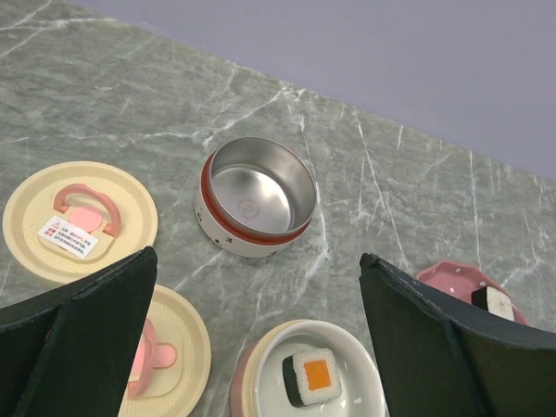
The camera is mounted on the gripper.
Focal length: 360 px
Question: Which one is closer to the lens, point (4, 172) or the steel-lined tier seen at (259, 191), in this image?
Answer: Point (4, 172).

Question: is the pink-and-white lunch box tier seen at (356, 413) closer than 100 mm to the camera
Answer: Nope.

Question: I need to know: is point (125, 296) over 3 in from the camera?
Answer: Yep.

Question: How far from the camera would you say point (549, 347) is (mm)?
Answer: ~47 mm.

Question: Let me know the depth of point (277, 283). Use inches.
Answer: ~14 in.

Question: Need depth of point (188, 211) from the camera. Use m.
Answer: ~0.36 m.

